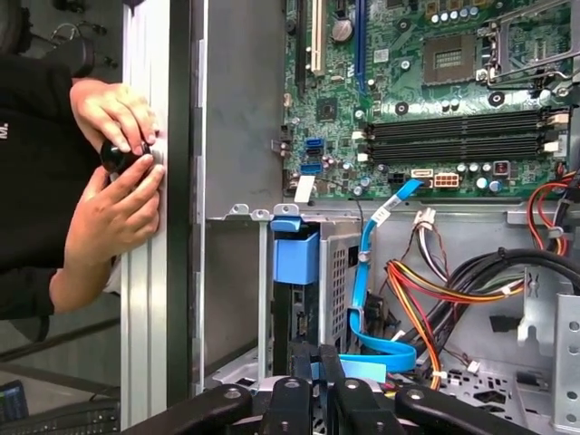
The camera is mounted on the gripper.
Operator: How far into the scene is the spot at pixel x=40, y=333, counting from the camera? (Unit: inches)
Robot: 32 inches or so.
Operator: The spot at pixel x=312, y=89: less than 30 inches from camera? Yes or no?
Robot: yes
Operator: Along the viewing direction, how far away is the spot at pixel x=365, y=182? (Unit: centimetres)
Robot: That's 33 centimetres.
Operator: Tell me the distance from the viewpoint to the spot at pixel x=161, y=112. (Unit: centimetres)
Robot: 48 centimetres from the camera.
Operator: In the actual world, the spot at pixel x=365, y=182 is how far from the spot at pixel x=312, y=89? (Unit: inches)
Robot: Close to 4 inches.
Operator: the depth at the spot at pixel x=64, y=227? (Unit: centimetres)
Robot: Around 67 centimetres.
